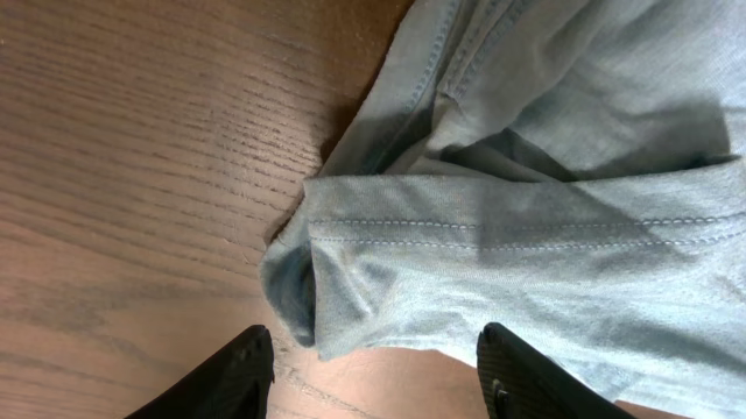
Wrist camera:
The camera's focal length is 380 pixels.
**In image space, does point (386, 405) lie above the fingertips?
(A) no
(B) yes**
A

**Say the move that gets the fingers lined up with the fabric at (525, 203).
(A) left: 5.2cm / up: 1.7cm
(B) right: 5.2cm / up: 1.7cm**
B

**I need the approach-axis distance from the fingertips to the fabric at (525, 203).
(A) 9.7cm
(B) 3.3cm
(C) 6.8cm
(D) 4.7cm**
D

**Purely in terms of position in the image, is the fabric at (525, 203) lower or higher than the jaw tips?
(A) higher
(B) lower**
A

